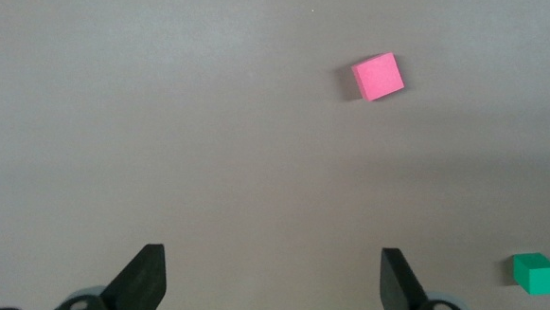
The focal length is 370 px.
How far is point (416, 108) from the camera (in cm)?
63.4
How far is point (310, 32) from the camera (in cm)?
61.8
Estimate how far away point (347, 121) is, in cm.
64.1
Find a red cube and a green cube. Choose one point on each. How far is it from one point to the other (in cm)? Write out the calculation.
Red cube: at (380, 77), depth ≈ 56.8 cm
Green cube: at (537, 272), depth ≈ 62.7 cm
Offset across the image ≈ 43.5 cm
Depth offset = 62.7 − 56.8 = 5.9 cm
Straight-line distance = √(offset across the image² + depth offset²) = √(43.5² + 5.9²) = 43.9 cm
